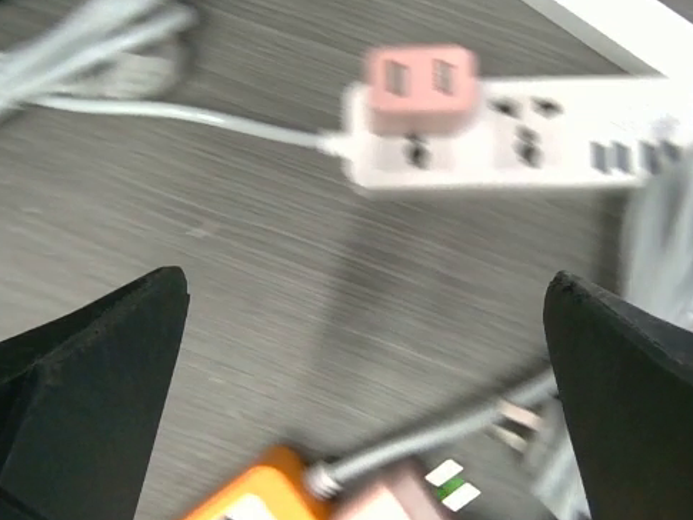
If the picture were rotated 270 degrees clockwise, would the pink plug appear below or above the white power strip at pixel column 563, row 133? below
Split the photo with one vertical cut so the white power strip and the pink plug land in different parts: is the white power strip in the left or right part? right
